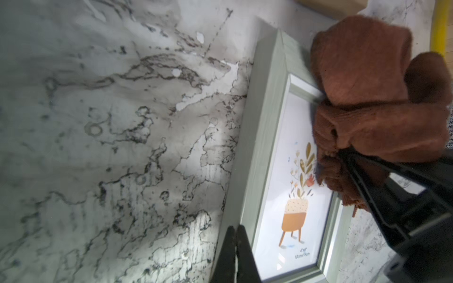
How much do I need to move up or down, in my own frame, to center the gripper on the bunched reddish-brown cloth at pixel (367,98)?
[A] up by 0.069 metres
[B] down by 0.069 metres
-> [A] up by 0.069 metres
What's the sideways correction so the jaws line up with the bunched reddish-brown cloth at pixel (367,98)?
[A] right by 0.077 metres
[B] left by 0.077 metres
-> [A] right by 0.077 metres
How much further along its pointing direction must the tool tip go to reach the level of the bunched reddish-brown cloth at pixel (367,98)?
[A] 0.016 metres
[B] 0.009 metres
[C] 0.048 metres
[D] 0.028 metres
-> [D] 0.028 metres
